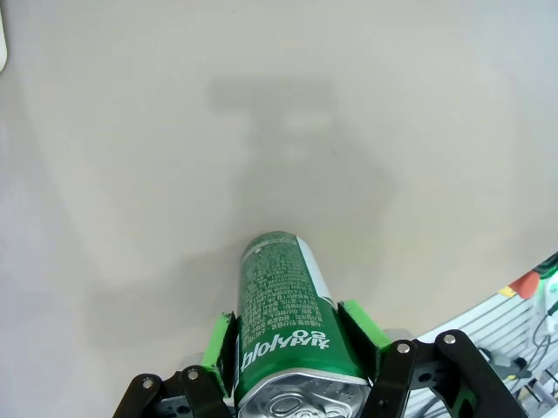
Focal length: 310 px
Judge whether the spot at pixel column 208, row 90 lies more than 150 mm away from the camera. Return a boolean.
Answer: True
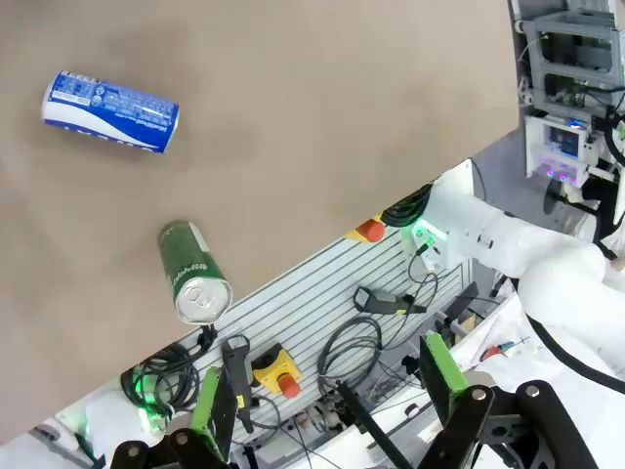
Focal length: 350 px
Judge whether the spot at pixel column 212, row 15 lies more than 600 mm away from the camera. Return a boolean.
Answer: False
